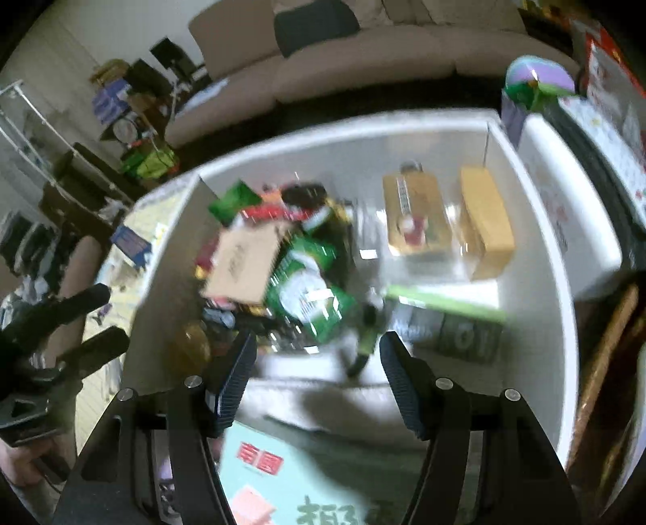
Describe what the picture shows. A black gripper is held over a white bin containing colourful packets and small boxes, with a sofa and household clutter in the background.
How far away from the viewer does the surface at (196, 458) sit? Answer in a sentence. The camera is 1.7 in from the surface at (196, 458).
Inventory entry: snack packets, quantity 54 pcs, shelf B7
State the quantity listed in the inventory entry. 54 pcs
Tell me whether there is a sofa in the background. Yes, there is.
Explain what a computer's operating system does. It manages the computer's hardware and lets other programs run on it.
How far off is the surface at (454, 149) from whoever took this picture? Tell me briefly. About 6.8 in.
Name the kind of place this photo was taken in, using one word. Home
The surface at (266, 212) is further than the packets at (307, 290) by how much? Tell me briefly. Looks like 2.0 in.
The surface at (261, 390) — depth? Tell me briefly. About 7.0 in from the camera.
